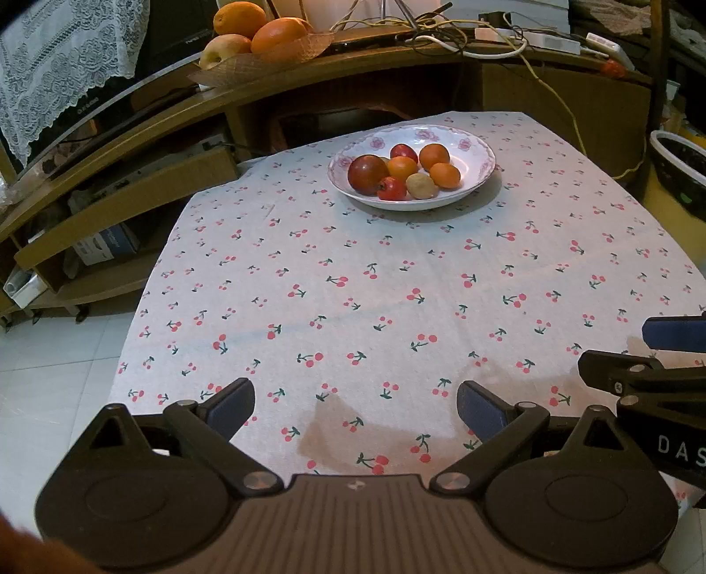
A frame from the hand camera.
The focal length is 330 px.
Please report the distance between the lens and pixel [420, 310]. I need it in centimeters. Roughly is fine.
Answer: 24 cm
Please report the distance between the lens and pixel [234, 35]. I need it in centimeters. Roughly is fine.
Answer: 34 cm
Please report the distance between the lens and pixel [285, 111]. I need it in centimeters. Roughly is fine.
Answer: 49 cm
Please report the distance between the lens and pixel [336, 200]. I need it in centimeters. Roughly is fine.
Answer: 36 cm
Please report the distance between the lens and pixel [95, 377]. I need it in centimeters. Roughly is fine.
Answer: 59 cm
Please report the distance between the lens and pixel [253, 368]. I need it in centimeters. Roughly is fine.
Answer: 23 cm
